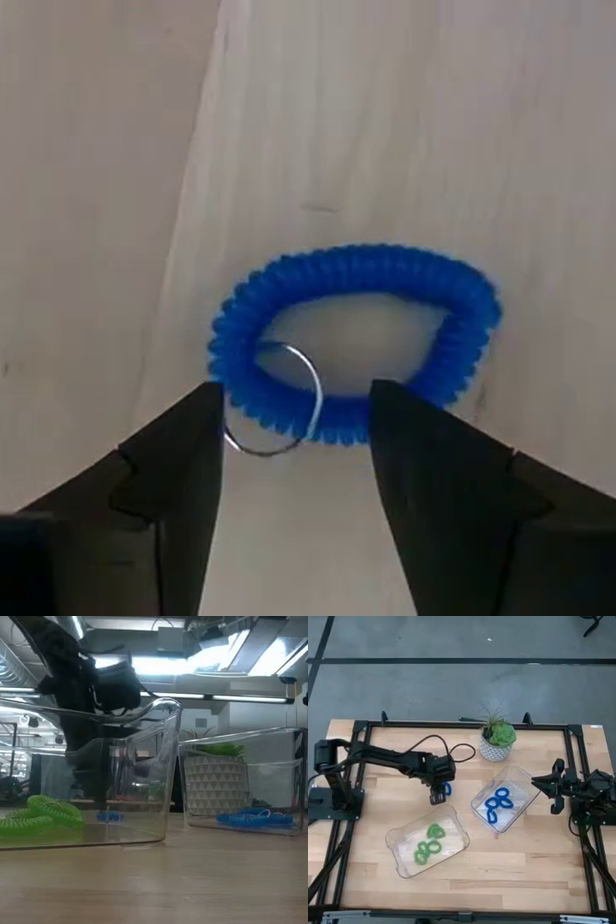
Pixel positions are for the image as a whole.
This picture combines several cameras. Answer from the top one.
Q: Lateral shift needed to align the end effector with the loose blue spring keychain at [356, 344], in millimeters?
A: Right 13 millimeters.
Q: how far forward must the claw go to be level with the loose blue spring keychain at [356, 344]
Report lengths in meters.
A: 0.013 meters.
